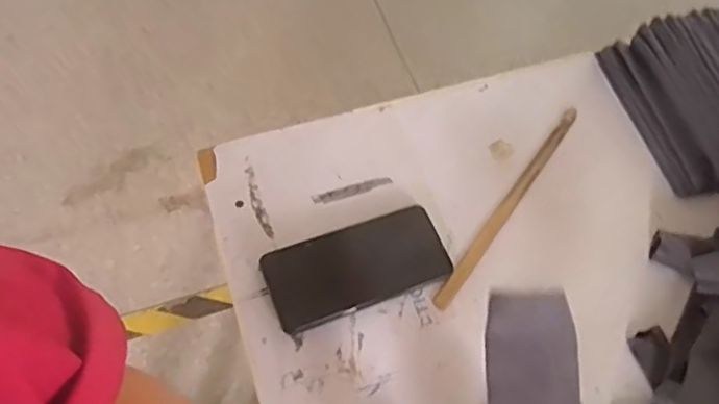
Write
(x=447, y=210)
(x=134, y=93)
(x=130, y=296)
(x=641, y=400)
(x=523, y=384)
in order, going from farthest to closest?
(x=134, y=93), (x=130, y=296), (x=447, y=210), (x=641, y=400), (x=523, y=384)

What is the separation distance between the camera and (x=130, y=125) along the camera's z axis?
1.595 meters

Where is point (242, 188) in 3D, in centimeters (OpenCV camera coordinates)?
(-11.5, -1.3, 60.1)

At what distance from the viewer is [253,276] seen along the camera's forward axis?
1.842 ft

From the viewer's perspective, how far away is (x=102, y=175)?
4.828 feet

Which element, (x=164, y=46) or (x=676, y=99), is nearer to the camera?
(x=676, y=99)

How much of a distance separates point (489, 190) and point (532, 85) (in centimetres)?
14.2

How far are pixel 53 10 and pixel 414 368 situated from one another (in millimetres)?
1821

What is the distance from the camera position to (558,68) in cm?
68.6

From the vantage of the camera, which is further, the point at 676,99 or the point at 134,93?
the point at 134,93

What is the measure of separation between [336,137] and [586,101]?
0.906 feet

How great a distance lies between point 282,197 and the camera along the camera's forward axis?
605 millimetres

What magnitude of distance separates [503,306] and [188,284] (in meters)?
1.153

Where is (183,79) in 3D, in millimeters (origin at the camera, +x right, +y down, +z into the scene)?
(-477, -333, 1666)

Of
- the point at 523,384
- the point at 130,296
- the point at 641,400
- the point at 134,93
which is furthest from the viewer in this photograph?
the point at 134,93

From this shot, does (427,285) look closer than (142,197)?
Yes

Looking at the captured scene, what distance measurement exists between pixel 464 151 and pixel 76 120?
1.329 metres

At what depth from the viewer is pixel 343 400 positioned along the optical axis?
1.708ft

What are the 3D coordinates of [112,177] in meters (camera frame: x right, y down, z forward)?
(-0.595, -0.059, 1.474)

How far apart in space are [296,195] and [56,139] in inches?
48.36

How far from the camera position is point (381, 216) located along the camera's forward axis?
0.593m

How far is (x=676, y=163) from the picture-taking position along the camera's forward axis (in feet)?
2.061

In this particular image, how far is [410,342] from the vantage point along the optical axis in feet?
1.795
